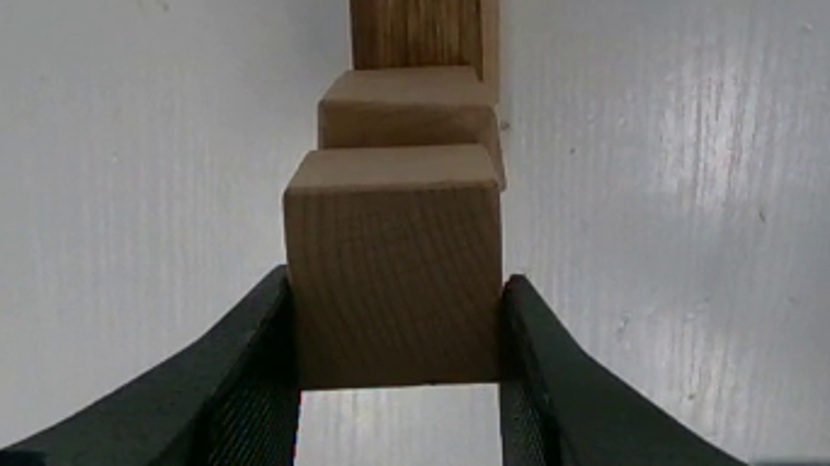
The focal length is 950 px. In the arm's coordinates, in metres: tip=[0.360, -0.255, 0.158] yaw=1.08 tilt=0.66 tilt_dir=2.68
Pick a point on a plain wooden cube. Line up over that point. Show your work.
Plain wooden cube: pixel (391, 226)
Going straight down, the gripper lands at: (402, 291)
Gap right in the picture ≈ 0.000 m
Gap up in the picture ≈ 0.013 m
Picture right, in the arm's axes = (cos(yaw), sin(yaw)) = (cos(1.08), sin(1.08)) = (0.471, 0.882)
Picture up, in the arm's axes = (-sin(yaw), cos(yaw)) = (-0.882, 0.471)
Move = gap right × picture right + gap up × picture up = 0.000 × (0.471, 0.882) + 0.013 × (-0.882, 0.471) = (-0.011, 0.006) m
New position = tip + move = (0.360, -0.255) + (-0.011, 0.006) = (0.349, -0.249) m
Distance to move = √((-0.011)² + 0.006²) = 0.013 m
Lined up already (within 0.02 m)? 0.013 < 0.02, so yes
